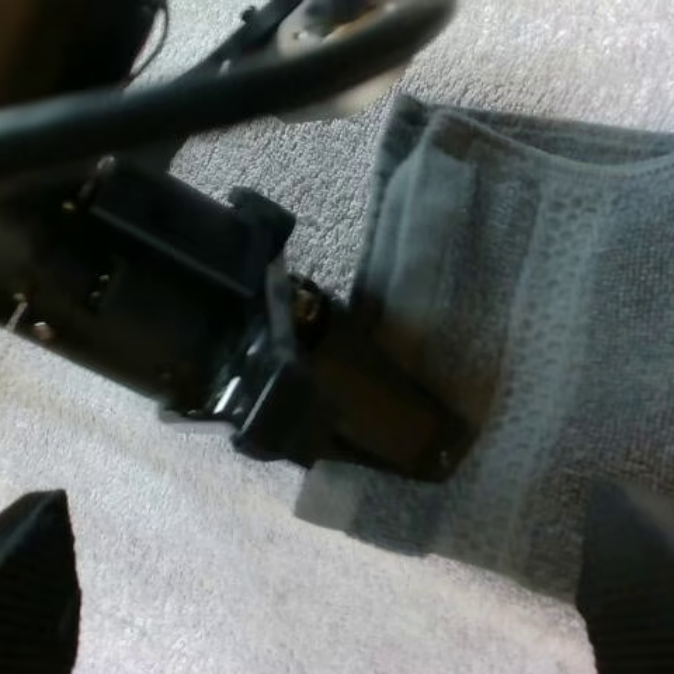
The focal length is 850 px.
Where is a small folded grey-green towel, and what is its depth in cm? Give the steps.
Pixel: (545, 323)
Opposite edges: (490, 571), (593, 123)
Span in pixels = sqrt((593 - 490)**2 + (571 - 123)**2) = 460 px
Actual span ~ 16.2 cm
Distance from the camera = focal length * actual span / span in pixels = 850 * 16.2 / 460 = 29.9 cm
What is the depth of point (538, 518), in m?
0.292
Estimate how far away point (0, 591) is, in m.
0.088
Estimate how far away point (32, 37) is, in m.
0.170
